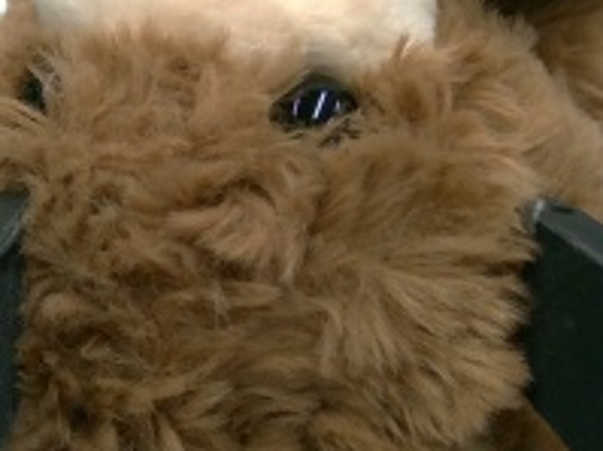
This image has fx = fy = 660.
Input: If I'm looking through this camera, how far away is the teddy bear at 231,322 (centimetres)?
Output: 8.0
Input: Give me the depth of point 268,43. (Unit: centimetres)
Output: 8.8
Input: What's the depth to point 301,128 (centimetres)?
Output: 8.4
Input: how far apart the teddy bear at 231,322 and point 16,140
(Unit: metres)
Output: 0.037
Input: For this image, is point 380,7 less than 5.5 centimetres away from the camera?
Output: No.
